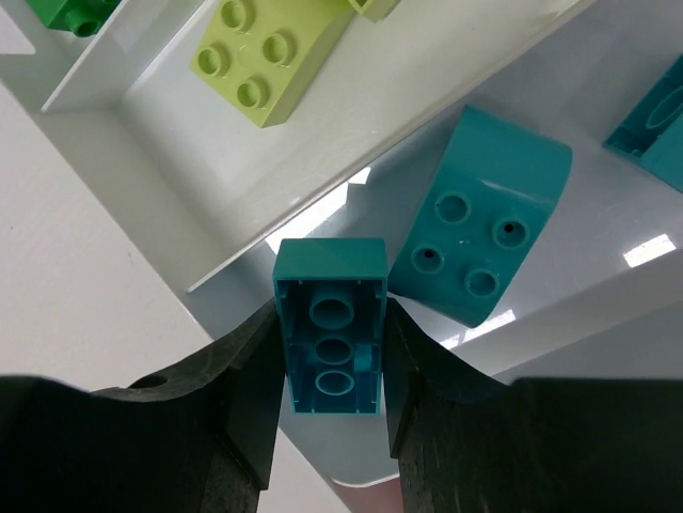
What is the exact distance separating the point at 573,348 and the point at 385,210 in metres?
0.09

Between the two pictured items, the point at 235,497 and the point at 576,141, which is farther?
the point at 576,141

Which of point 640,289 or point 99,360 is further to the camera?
point 99,360

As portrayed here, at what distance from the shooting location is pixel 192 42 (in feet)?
0.50

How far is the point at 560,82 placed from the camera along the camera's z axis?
0.423 ft

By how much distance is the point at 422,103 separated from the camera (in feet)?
0.46

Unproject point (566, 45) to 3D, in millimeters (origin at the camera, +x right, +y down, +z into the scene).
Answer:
(65, -63, 125)

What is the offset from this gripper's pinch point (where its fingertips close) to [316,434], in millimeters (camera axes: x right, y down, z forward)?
(-8, 55, 22)

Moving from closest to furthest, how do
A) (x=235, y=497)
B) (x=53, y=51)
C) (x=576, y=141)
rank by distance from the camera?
(x=235, y=497)
(x=576, y=141)
(x=53, y=51)

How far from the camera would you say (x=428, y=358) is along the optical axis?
9.0cm

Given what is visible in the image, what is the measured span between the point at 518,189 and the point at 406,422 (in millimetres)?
65

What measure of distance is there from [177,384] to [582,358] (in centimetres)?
14.9

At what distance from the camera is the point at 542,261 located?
0.15 metres

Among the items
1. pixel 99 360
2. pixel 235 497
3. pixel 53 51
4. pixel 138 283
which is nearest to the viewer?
pixel 235 497

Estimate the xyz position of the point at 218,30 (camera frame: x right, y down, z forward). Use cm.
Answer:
(-4.2, -7.0, 13.0)

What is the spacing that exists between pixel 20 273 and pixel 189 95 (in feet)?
0.49

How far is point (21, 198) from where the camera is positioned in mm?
205

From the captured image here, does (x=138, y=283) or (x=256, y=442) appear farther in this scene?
(x=138, y=283)

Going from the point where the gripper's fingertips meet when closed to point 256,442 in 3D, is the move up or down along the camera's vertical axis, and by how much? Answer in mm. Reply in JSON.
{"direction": "down", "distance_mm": 25}

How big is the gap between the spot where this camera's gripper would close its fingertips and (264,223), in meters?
0.05

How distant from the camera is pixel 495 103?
13.6 centimetres

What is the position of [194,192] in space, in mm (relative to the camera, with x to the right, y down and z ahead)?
(-66, -26, 177)

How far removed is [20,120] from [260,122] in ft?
0.43

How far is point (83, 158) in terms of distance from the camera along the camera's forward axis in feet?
0.49

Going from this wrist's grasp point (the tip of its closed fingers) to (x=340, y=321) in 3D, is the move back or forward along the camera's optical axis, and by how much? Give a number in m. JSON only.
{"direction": "back", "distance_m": 0.027}

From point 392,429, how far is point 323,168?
95mm

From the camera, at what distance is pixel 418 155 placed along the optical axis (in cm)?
14.8
